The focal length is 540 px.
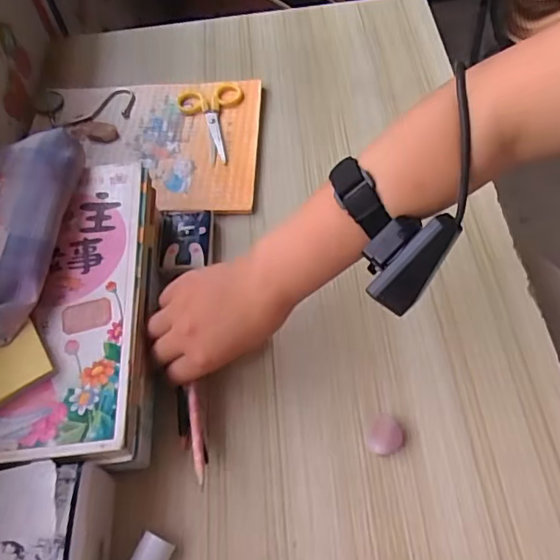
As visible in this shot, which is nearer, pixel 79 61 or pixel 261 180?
pixel 261 180

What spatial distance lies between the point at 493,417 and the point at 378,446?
0.327ft

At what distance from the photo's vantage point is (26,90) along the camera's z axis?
0.620 m

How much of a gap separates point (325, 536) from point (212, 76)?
1.972 feet

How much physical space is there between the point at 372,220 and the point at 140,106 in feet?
1.230

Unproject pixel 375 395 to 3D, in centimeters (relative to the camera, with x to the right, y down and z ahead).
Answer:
(7.7, 9.2, 44.7)

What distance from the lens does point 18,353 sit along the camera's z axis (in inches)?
15.39

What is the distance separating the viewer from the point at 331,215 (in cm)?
37.3

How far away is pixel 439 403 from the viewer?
44.4cm

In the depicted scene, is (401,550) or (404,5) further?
(404,5)

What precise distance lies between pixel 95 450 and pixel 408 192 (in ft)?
0.872

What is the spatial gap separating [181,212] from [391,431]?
0.918ft

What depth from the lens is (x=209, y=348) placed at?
1.304ft

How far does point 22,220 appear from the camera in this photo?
1.391 ft

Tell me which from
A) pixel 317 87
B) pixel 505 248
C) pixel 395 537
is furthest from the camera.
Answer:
pixel 317 87

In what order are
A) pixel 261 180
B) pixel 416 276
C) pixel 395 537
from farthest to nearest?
pixel 261 180 > pixel 395 537 > pixel 416 276

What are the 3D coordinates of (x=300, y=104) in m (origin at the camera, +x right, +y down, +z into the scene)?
(0.024, -0.206, 0.625)

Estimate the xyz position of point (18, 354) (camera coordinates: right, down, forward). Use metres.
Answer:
(-0.187, 0.052, 0.390)

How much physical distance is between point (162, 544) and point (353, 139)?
43.2 centimetres

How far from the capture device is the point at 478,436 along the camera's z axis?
433 millimetres

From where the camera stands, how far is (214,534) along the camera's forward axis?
0.401 m

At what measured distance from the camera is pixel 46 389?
391 mm

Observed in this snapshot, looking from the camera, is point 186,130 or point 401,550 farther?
point 186,130
